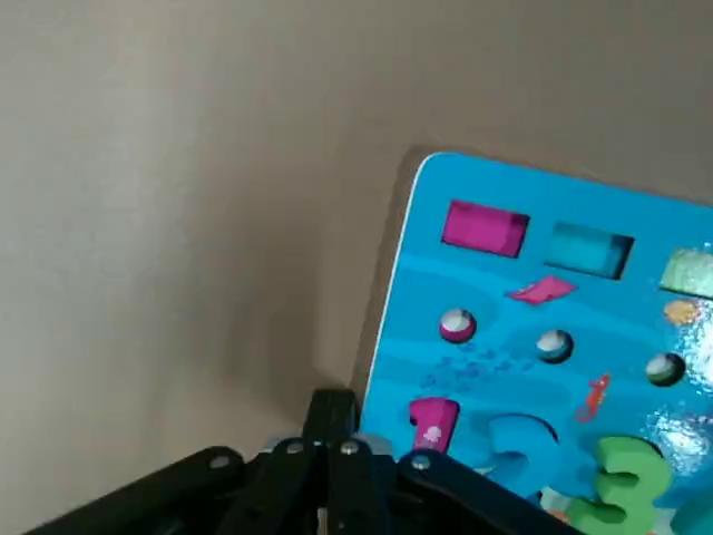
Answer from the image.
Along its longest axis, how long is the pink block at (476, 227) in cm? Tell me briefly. around 2.5 centimeters
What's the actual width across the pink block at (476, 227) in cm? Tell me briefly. Maybe 1.4 centimeters.
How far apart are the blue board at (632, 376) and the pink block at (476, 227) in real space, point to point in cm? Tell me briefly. I get 7.5 centimeters.
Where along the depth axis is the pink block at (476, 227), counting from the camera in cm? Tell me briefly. Looks like 13.7 centimeters.
